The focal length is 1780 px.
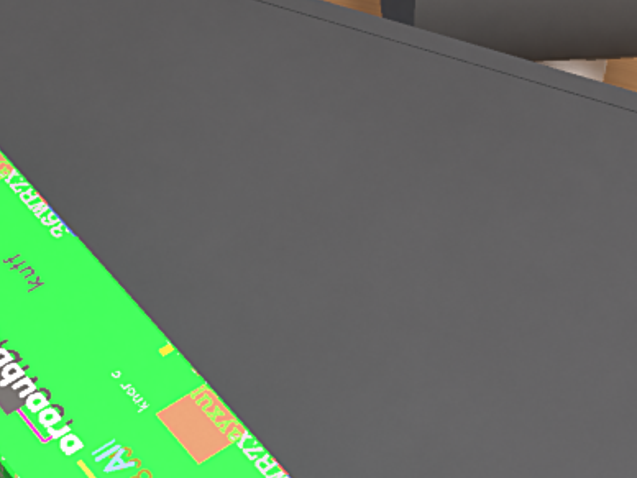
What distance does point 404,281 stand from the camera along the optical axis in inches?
17.62

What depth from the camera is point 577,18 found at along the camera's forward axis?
0.652 m

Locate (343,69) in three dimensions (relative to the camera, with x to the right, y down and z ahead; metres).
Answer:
(0.007, -0.047, 0.493)

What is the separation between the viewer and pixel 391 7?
27.39 inches

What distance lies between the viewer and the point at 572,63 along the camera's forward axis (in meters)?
0.691

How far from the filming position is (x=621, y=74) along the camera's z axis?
883mm

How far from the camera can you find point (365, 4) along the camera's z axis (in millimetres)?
908

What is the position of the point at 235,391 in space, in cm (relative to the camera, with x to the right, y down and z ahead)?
(-2.0, 3.6, 42.5)

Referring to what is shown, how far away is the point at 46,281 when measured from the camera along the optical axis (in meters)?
0.397

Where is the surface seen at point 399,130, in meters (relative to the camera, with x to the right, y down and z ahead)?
(0.022, -0.029, 0.480)

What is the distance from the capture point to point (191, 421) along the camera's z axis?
1.231 ft

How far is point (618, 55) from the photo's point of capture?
68.1 centimetres
